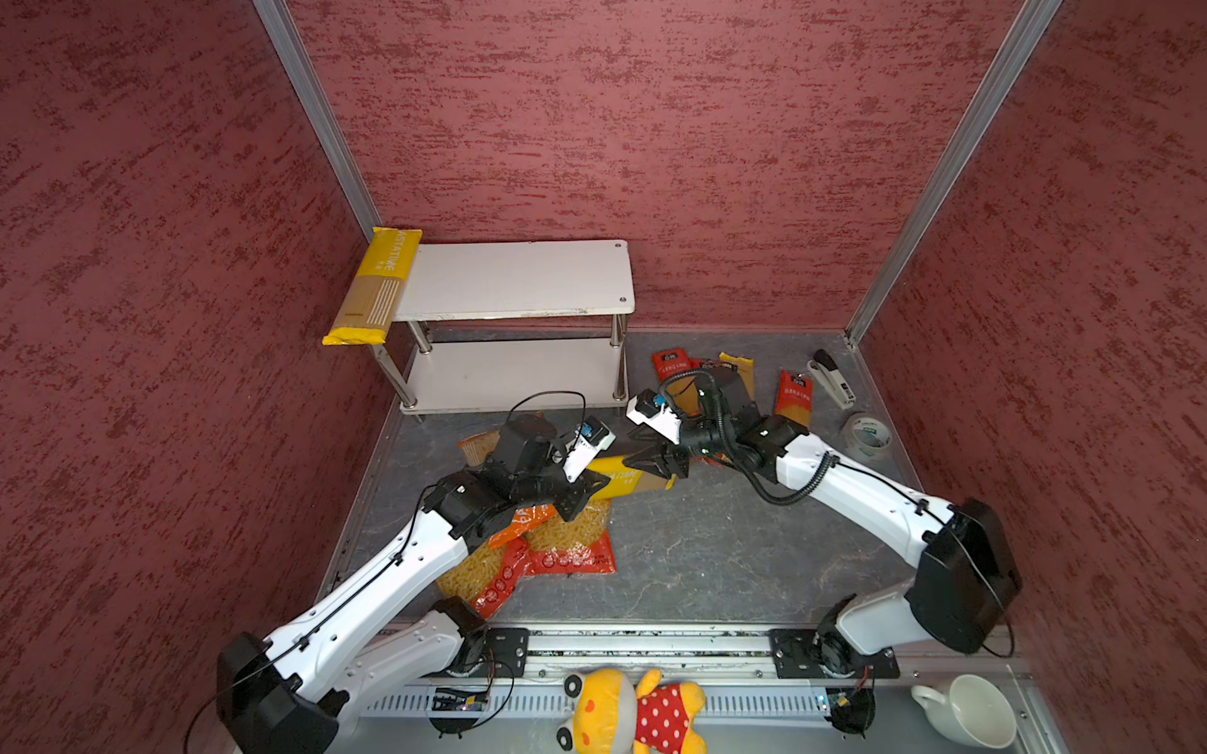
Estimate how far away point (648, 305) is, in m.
1.198
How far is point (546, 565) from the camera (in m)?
0.817
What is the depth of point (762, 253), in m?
1.066
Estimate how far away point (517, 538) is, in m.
0.837
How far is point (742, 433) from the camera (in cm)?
62.7
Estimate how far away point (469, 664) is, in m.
0.672
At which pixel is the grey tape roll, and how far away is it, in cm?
(867, 436), 103.0 cm
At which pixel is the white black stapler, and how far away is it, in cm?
(820, 364), 111.7 cm
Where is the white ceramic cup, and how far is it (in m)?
(970, 705), 0.707 m
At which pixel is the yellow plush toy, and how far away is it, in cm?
(614, 712), 64.0 cm
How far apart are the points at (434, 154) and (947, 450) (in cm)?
120.3
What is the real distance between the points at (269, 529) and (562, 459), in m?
0.498
